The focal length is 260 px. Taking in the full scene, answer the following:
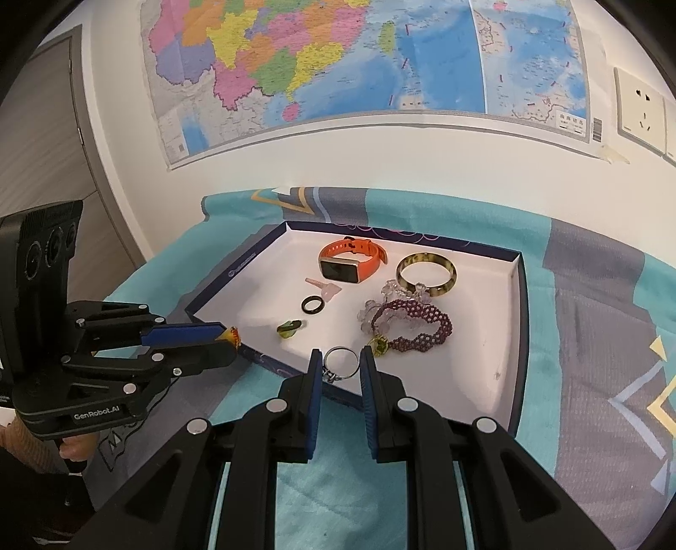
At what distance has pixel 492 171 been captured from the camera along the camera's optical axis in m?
0.248

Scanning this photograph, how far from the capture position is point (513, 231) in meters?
0.257

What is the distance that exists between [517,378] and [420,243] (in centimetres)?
17.3

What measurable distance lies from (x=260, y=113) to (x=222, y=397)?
0.422 m

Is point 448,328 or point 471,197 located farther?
point 471,197

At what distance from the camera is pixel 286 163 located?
0.397 meters

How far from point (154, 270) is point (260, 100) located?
1.166ft

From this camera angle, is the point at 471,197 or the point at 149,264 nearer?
the point at 471,197

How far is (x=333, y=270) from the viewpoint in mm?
263

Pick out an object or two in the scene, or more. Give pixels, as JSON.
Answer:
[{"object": "silver ring", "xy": [339, 363]}]

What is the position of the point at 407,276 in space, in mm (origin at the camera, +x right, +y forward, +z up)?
(69, 256, 16)

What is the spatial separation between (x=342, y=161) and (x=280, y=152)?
121 millimetres

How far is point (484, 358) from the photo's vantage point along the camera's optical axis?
0.568ft

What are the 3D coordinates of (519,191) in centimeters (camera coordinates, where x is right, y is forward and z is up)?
(21.8, 24.2, 12.3)

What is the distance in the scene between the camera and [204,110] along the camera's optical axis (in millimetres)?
387

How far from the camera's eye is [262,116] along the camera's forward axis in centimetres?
35.0

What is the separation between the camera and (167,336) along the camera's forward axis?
0.139m

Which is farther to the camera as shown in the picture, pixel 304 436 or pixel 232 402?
pixel 232 402
